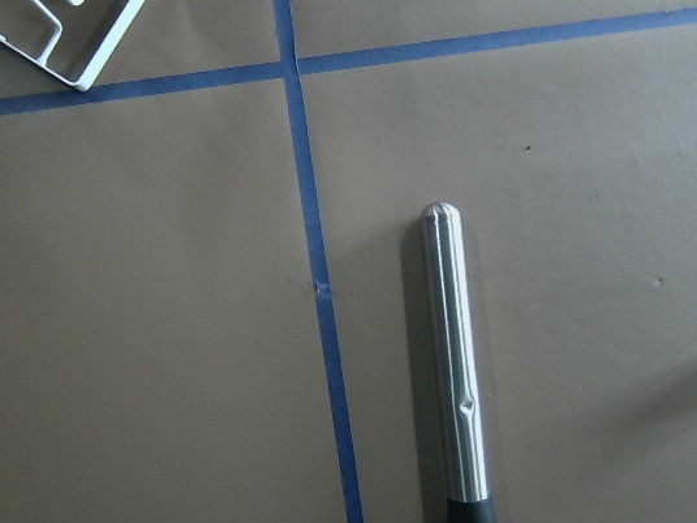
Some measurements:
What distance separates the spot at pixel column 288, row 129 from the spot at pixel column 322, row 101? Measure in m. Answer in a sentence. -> The distance is about 0.027m.
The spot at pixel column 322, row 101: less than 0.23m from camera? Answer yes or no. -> no
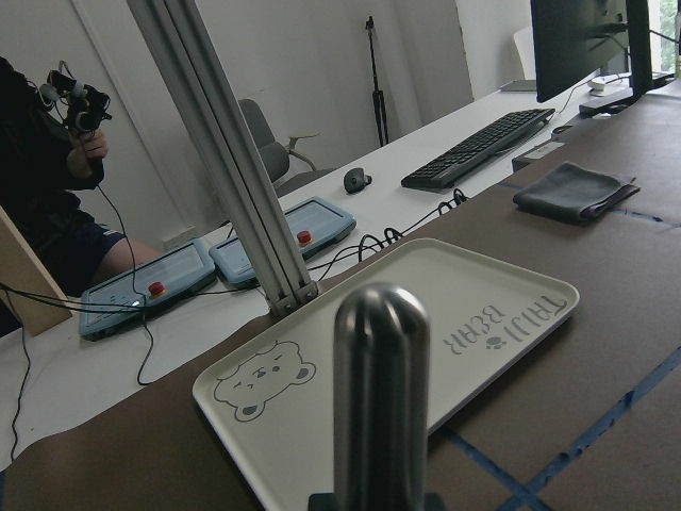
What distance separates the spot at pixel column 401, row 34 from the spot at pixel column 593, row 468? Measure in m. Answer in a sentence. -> The distance is about 2.560m.
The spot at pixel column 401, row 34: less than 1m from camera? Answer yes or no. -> no
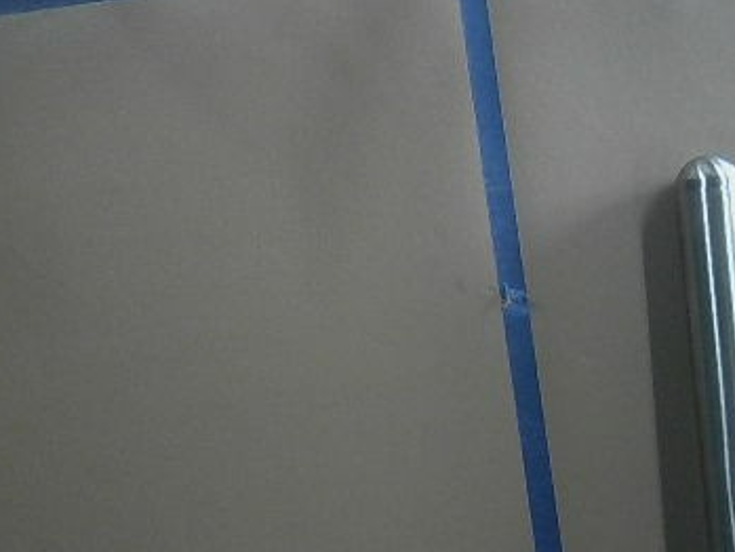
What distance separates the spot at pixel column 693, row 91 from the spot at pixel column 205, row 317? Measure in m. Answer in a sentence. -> The distance is about 0.199m.
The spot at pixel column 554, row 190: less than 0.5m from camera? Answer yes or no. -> yes
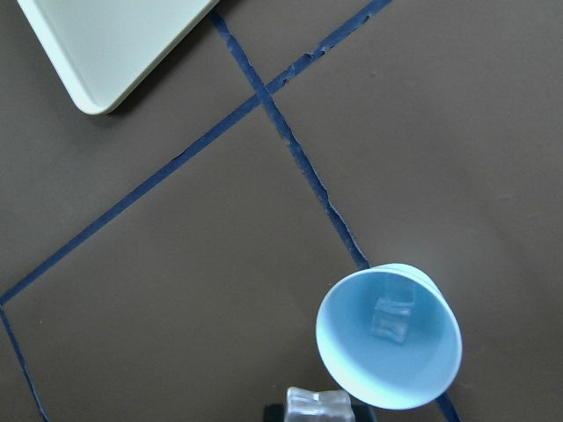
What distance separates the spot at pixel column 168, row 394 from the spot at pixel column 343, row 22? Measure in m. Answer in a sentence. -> The distance is about 0.358m.
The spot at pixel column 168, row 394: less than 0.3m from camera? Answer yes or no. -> no
